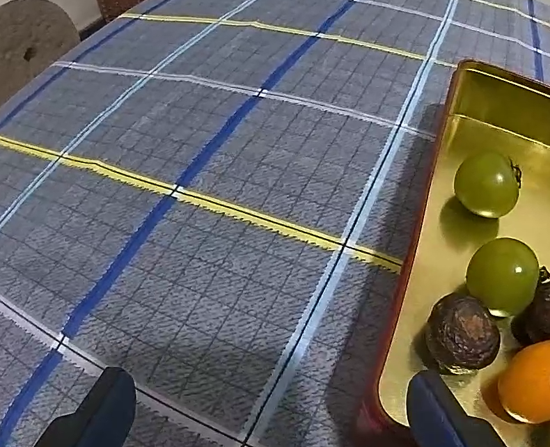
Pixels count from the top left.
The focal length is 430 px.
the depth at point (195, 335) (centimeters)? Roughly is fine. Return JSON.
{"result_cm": 19}
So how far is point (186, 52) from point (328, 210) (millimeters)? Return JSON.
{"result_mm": 221}
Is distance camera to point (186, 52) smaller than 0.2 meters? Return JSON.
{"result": false}
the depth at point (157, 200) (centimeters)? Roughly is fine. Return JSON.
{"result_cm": 24}
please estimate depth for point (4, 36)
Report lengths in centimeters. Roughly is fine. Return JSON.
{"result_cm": 115}
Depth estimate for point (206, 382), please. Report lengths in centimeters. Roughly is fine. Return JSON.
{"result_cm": 17}
